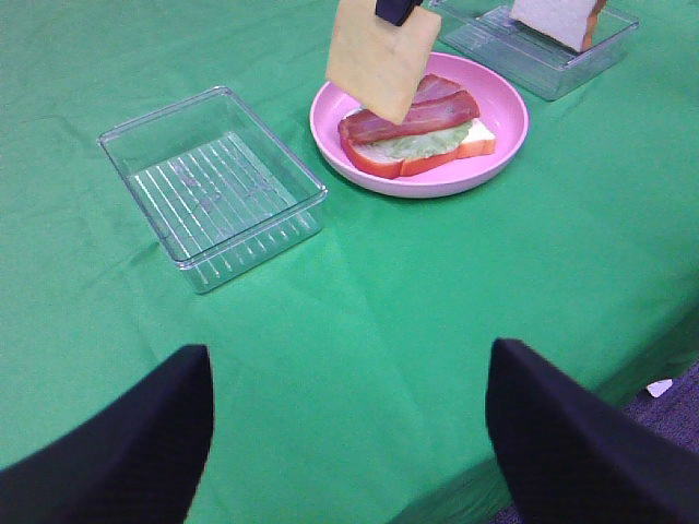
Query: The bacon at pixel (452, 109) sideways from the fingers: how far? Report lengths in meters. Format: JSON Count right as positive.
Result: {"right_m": 0.108}
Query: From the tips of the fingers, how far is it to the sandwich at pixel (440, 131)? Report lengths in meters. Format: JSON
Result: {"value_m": 0.422}
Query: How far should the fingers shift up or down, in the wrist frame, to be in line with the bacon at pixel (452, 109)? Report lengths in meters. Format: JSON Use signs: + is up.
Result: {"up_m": 0.004}
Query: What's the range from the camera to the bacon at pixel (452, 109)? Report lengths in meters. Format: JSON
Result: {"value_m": 0.522}
